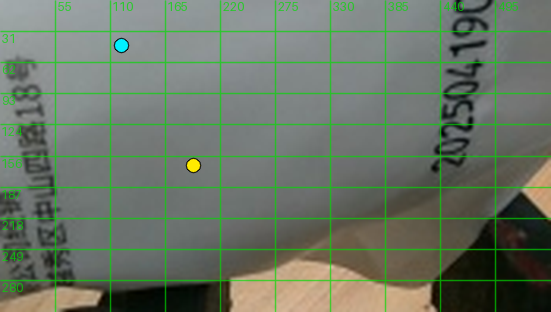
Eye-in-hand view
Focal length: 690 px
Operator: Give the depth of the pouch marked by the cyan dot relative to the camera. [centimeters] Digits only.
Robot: 6.1
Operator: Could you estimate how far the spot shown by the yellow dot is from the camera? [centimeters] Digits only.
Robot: 6.6
